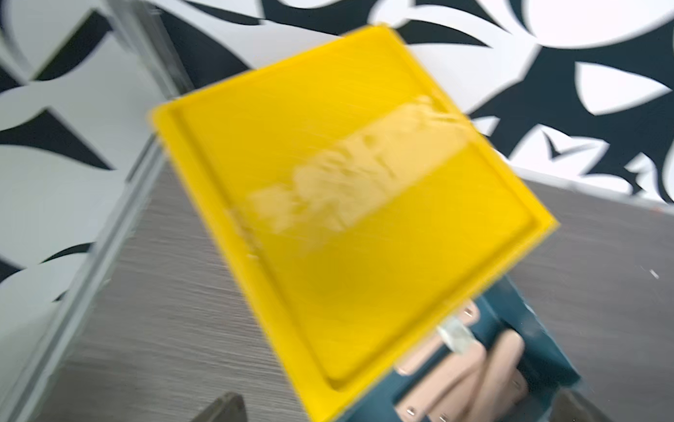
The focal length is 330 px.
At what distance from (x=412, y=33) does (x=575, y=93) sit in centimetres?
22.5

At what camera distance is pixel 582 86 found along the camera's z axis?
1.232 ft

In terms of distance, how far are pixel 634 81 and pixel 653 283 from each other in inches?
10.81

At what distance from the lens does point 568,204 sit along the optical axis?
1.513ft

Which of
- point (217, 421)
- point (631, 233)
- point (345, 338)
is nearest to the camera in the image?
point (217, 421)

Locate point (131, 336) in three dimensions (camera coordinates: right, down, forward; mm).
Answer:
(-215, 128, 389)

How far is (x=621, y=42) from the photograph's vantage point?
0.325 metres

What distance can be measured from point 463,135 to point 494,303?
171mm

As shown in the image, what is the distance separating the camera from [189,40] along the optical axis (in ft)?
1.590

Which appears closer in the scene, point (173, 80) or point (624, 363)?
point (624, 363)

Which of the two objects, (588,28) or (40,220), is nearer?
(588,28)

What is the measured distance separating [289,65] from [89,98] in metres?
0.324

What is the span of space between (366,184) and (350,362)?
0.326ft

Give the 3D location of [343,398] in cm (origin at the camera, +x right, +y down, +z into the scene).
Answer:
(0.4, 8.5, 15.5)

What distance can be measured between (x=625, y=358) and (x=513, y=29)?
41.5cm

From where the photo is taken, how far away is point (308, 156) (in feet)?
0.706

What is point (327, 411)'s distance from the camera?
6.05 inches

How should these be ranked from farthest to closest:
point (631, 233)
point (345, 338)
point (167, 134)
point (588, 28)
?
point (631, 233) > point (588, 28) > point (167, 134) > point (345, 338)

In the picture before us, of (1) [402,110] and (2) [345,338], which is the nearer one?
(2) [345,338]

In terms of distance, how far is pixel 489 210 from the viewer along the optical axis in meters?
0.201

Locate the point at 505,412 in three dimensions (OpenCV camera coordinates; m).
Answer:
(0.153, 0.171, 0.266)

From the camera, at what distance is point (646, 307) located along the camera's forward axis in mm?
389

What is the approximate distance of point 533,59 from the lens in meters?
0.368
